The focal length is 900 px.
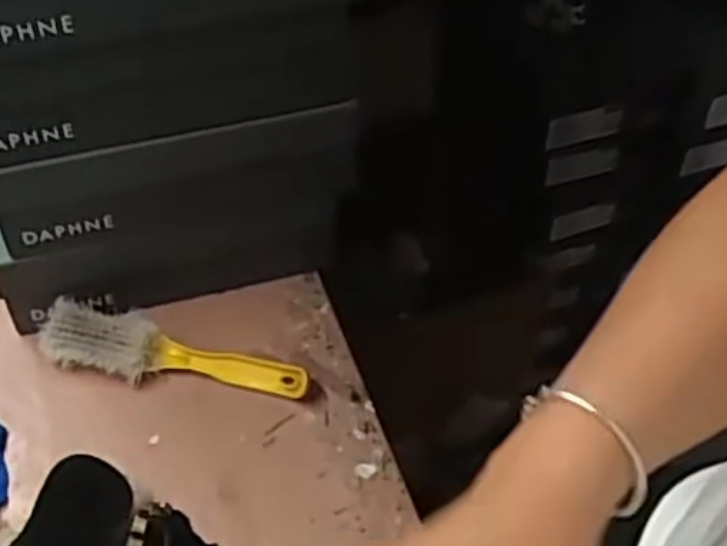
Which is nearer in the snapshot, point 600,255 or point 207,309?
point 207,309

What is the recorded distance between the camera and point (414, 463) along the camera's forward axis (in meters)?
1.450

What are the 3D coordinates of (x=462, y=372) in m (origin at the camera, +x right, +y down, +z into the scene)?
(0.146, 0.150, 1.400)

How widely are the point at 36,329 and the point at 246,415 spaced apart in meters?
0.206

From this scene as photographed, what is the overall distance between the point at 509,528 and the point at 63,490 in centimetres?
38.6

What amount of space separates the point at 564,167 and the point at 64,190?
735 millimetres

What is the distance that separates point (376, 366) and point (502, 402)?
0.207 metres

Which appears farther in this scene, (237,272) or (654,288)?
(237,272)

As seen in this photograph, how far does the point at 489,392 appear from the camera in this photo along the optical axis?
1.422 m

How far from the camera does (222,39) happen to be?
61.9 cm

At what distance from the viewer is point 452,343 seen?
139.7 cm

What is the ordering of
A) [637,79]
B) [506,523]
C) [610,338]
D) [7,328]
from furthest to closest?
[637,79]
[7,328]
[610,338]
[506,523]

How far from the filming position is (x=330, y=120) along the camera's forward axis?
0.691 m

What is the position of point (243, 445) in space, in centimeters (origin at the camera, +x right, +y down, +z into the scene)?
(-9.4, 13.4, 70.2)

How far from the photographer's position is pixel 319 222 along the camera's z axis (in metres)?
0.754

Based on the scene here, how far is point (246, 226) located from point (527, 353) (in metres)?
0.814

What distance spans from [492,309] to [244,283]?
25.27 inches

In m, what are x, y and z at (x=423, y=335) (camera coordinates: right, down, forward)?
(0.087, 0.093, 1.375)

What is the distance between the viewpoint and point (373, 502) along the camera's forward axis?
67.6cm

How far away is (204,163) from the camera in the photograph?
68.7 centimetres

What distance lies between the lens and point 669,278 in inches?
15.92

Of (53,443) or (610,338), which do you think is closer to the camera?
(610,338)

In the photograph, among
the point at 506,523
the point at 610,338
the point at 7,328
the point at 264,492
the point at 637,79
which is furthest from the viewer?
the point at 637,79
